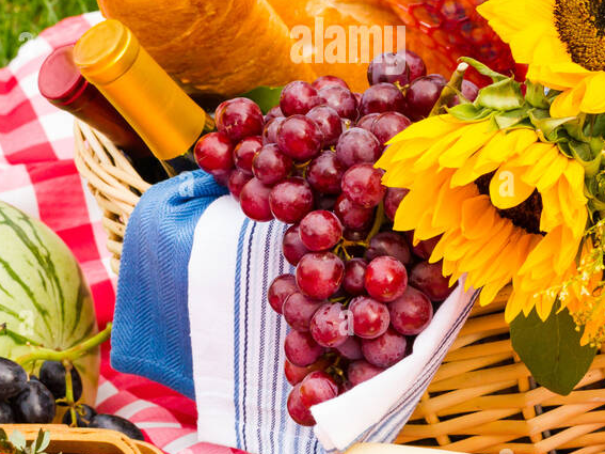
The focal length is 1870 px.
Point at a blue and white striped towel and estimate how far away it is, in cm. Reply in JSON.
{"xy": [242, 333], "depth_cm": 97.7}
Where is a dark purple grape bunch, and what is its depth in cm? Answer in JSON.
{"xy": [333, 221], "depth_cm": 91.3}
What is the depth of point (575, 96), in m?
0.828
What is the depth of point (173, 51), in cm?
106.3
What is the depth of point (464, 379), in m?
0.951
